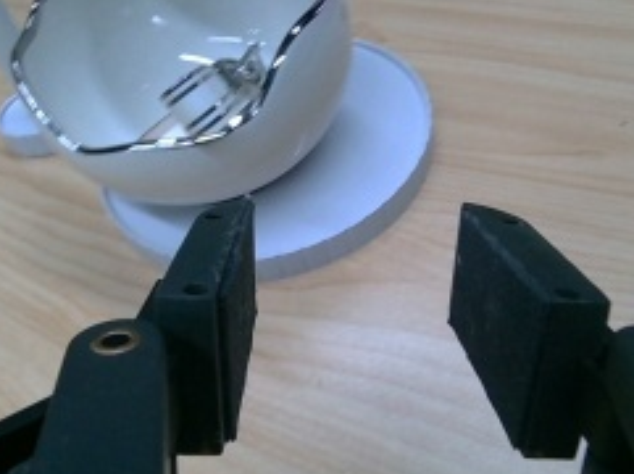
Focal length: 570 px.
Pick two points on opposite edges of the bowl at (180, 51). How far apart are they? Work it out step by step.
Physical span ~ 13.3 cm
Edges: (14, 59), (348, 59)
Apparent span = 348 - 14 = 334 px
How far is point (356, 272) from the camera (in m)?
0.237
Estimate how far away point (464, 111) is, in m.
0.289
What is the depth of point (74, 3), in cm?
25.5
